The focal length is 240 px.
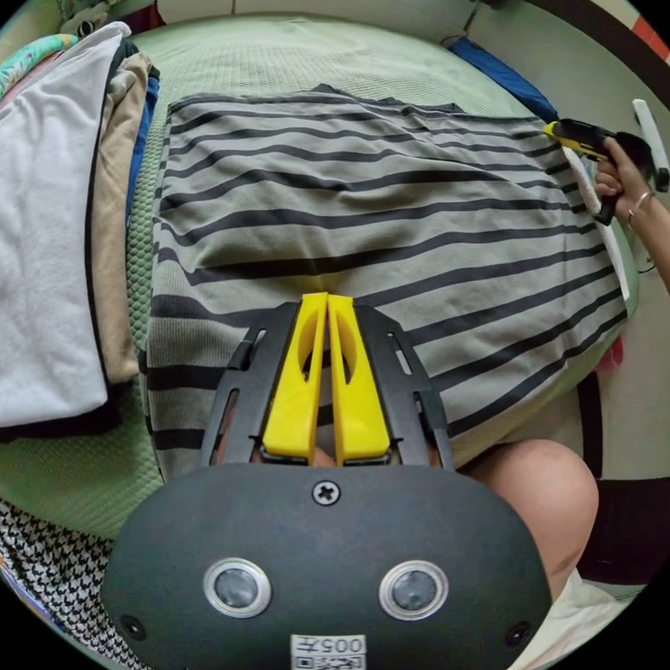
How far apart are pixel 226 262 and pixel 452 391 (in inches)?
6.63

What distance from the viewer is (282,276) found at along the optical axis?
0.14 meters

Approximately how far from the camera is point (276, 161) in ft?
0.51

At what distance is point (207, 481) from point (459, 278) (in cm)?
19.1

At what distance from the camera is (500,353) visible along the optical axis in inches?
6.35

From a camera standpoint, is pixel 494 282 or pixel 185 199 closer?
pixel 185 199

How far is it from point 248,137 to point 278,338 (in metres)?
0.18

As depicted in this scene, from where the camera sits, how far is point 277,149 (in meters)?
0.16

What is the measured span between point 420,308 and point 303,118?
0.21 meters

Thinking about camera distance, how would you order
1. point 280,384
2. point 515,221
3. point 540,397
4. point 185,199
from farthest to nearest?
point 515,221 > point 540,397 > point 185,199 > point 280,384

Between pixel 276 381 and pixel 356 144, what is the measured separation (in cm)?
21.3

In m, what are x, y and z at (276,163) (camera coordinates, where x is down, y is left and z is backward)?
(-0.133, 0.046, -0.155)

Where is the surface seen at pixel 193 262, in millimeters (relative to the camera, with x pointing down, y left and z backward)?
(-44, 90, -132)

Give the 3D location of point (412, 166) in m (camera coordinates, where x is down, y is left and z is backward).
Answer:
(-0.150, -0.071, -0.177)

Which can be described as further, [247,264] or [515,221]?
[515,221]

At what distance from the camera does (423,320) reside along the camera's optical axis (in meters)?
0.15

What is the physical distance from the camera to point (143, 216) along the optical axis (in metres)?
0.12

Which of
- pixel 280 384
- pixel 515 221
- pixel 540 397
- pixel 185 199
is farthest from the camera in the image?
pixel 515 221

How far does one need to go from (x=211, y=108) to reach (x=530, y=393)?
0.38m

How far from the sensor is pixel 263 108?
164 millimetres

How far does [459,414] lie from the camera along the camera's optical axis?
0.488ft

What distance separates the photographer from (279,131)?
16.2cm

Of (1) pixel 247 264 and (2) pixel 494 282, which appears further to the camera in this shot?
(2) pixel 494 282
